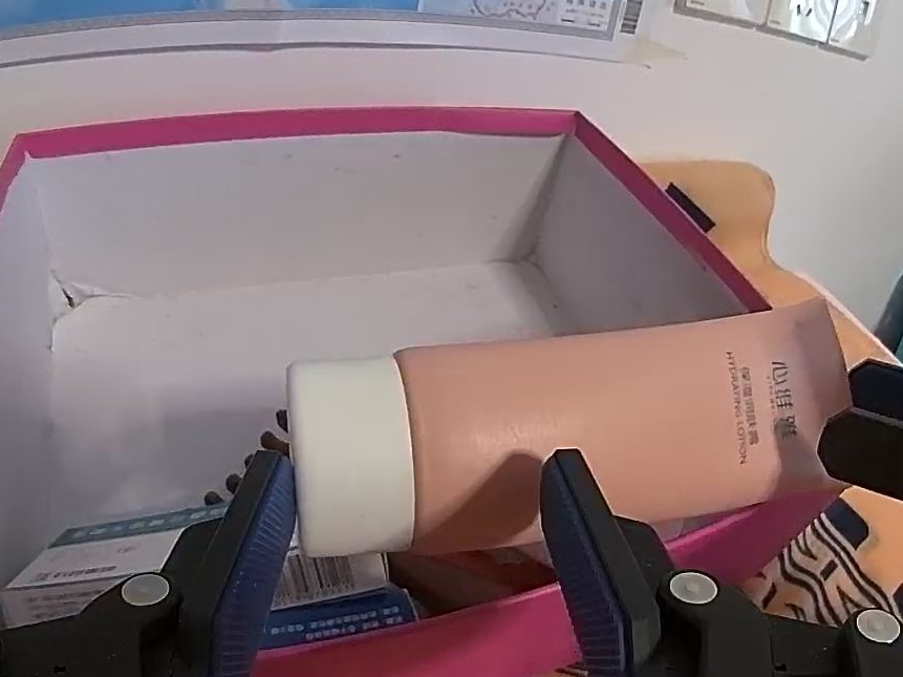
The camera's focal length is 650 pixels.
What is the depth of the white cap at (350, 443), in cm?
13.2
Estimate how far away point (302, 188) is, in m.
0.32
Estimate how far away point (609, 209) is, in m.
0.32
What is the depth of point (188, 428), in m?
0.27
